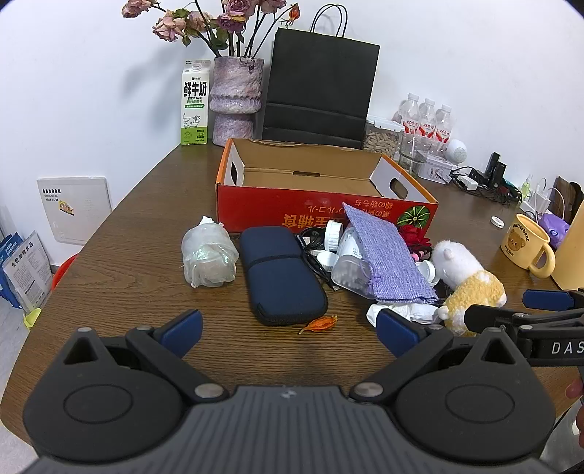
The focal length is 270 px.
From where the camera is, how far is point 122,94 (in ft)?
2.119

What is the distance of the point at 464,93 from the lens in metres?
0.647

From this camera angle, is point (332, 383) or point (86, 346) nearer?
point (86, 346)

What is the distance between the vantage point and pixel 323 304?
10.14 inches

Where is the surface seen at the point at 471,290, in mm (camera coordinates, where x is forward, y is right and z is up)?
(251, 201, -52)

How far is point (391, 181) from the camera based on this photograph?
512 millimetres

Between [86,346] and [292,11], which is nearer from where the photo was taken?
[86,346]

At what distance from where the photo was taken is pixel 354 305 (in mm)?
290

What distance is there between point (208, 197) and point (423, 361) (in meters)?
0.434

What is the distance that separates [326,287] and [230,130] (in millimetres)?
513

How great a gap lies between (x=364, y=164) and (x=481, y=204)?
39.2 cm

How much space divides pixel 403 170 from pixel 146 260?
46.2 centimetres

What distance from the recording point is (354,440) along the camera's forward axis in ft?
0.137

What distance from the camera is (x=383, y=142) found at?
26.16 inches

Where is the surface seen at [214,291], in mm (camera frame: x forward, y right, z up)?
(282, -81, -51)

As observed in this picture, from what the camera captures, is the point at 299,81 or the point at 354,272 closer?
the point at 354,272

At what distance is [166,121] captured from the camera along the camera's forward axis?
0.716 meters

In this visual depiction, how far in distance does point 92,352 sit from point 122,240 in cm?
30.8

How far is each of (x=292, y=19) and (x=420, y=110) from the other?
0.477m

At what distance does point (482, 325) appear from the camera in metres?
0.145

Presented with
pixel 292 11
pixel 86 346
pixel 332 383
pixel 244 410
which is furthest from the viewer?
pixel 292 11

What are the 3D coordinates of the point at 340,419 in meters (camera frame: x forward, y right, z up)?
(0.048, 0.011, -0.037)

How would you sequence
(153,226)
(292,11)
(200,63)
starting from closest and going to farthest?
(153,226), (292,11), (200,63)
